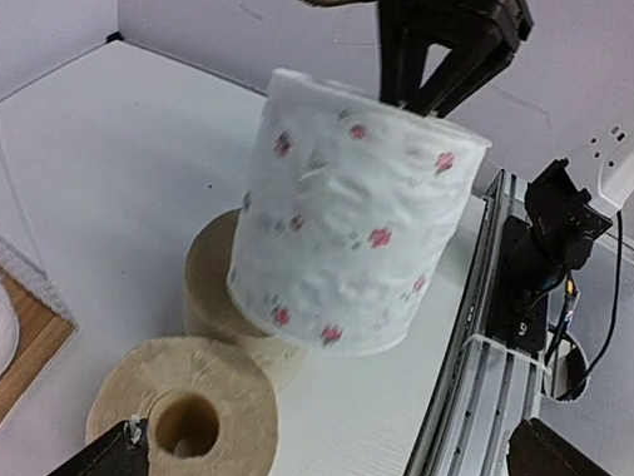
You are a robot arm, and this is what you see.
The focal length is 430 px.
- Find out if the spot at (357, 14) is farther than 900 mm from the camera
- no
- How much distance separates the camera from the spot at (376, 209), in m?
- 0.172 m
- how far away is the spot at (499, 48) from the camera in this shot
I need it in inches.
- 8.0 in
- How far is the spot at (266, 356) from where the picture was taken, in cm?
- 27.0 cm
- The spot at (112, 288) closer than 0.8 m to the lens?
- yes
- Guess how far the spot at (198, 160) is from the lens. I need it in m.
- 0.506 m
